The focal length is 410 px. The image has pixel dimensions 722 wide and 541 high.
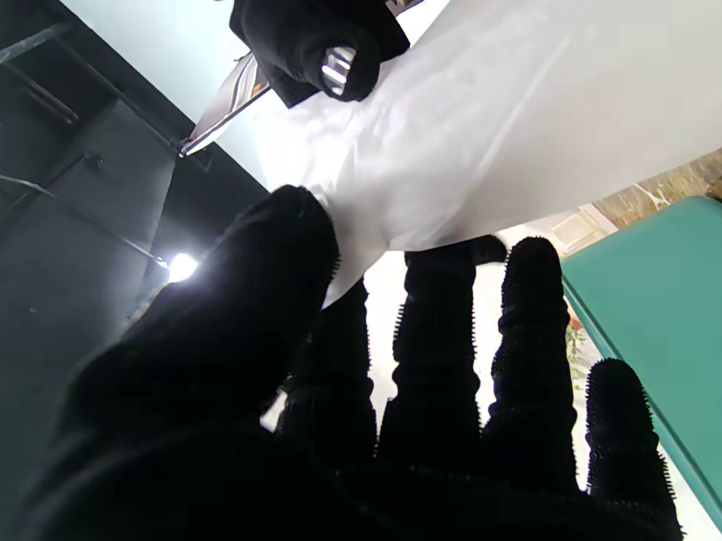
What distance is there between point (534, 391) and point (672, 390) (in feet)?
0.722

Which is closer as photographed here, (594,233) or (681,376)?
(681,376)

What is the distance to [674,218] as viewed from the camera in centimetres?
32.2

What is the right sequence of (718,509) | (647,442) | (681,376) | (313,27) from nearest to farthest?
1. (647,442)
2. (313,27)
3. (718,509)
4. (681,376)

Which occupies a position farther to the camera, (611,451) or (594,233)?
(594,233)

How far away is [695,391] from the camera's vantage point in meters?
0.245

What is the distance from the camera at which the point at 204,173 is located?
343.1 cm

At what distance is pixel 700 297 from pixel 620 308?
0.177 ft

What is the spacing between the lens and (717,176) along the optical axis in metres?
0.296

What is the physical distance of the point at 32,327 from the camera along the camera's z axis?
8.058ft

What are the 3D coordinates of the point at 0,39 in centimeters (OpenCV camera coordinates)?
(-260.1, -167.5, 328.1)

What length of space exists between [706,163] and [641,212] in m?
0.188

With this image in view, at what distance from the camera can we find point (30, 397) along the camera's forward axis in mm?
2211

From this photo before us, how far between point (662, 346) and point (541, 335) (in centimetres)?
22.8

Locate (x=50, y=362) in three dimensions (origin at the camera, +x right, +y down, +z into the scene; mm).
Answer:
(-1629, 489, 2356)

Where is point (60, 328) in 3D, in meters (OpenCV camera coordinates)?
(-1.675, 0.329, 2.501)

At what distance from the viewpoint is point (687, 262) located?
0.293 m

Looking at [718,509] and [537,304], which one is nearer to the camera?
[537,304]

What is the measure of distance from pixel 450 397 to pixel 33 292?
123.22 inches

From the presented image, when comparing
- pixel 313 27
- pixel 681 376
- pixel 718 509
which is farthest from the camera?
pixel 681 376

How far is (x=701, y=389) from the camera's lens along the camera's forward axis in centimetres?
24.5

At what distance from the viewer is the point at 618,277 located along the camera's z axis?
1.044 ft

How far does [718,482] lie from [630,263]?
169 mm
